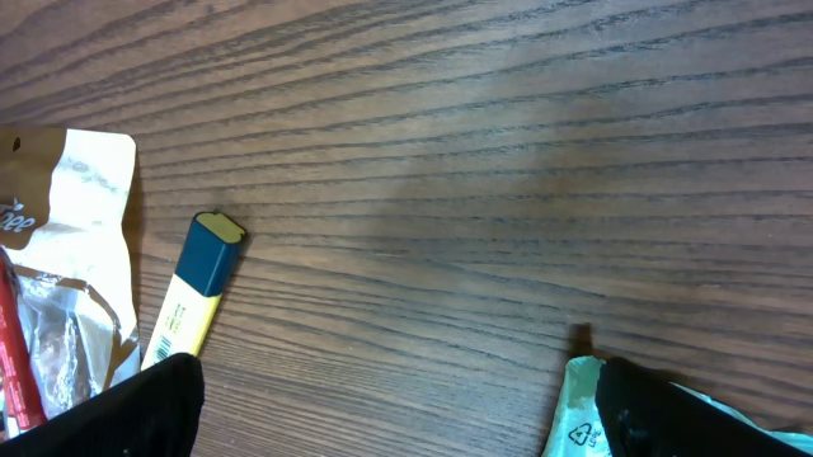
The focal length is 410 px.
[request] how much distance between gripper fingers and the snack bag at (66, 166)
Give it in centimeters. Digits only.
[reply] 21.3
[request] How far forward along the gripper's axis does the highlighter at (216, 235) sit relative to the gripper's fingertips (centimeters)? Digits only.
[reply] 9.1
[request] How far do I need to slide sideways to line up with the highlighter at (216, 235) (centimeters)?
[reply] left by 8.3
